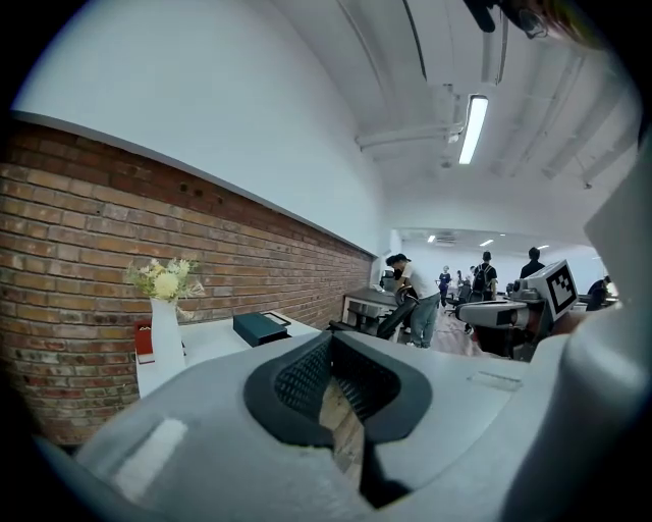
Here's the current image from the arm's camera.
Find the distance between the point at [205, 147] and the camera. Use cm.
45.0 cm

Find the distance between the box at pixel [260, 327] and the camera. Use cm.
60.6 cm

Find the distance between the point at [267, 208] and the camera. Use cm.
93.8 cm

